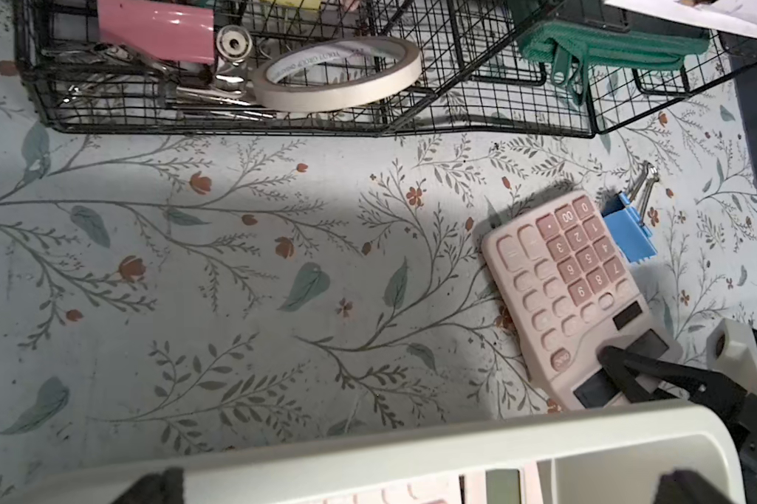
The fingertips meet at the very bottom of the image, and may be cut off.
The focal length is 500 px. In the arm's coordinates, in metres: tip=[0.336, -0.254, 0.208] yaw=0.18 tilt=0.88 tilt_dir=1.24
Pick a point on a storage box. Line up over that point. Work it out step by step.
Storage box: pixel (395, 449)
Spot straight below the gripper: (322, 458)
Offset right in the picture ≈ 0.023 m
Offset up in the picture ≈ 0.001 m
Picture right, in the arm's axes = (cos(yaw), sin(yaw)) = (cos(0.18), sin(0.18)) = (0.984, 0.179)
Picture up, in the arm's axes = (-sin(yaw), cos(yaw)) = (-0.179, 0.984)
Move = offset right × picture right + offset up × picture up = 0.023 × (0.984, 0.179) + 0.001 × (-0.179, 0.984) = (0.022, 0.005) m
Target = tip + move = (0.336, -0.254) + (0.022, 0.005) = (0.358, -0.249) m
Distance to move = √(0.022² + 0.005²) = 0.023 m
Lined up already (within 0.02 m)? 0.023 ≥ 0.02, so no
